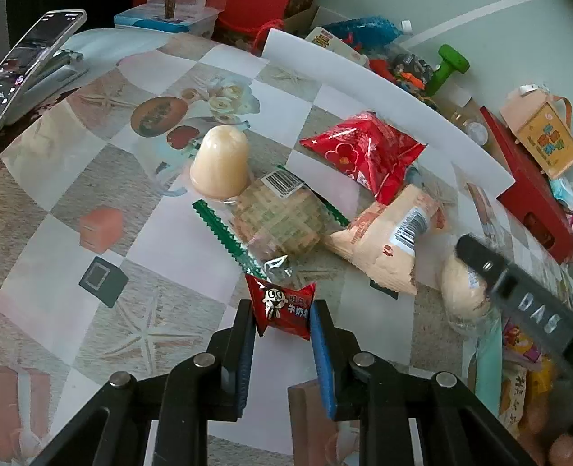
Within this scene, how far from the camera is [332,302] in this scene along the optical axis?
0.159m

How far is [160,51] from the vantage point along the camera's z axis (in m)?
0.222

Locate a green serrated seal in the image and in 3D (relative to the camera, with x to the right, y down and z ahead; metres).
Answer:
(226, 237), at (-0.031, 0.003, 0.144)

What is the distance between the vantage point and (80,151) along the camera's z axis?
14.5 centimetres

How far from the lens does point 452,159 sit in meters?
0.324

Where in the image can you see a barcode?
(411, 228)

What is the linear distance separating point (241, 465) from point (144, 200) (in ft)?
0.512

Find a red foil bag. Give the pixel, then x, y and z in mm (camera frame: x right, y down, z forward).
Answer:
[367, 149], at (56, -57, 180)

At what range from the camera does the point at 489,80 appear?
1.436 feet

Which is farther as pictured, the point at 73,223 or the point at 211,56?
the point at 211,56

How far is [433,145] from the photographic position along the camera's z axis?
0.318 metres

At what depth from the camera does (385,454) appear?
0.133 feet

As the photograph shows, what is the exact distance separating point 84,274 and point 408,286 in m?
0.181

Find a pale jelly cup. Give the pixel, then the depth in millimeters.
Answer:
(219, 161), 148 millimeters

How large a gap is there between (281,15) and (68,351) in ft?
1.554

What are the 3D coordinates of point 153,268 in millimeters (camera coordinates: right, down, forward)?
(-70, 18, 133)

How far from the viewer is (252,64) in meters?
0.247

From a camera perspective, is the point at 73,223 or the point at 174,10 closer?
the point at 73,223

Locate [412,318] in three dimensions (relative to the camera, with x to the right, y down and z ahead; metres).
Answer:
(0.088, 0.060, 0.174)

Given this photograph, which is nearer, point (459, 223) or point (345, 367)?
point (345, 367)

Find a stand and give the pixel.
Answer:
[54, 68]

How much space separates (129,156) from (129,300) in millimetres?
98

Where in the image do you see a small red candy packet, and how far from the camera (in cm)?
(281, 307), 11.2 cm
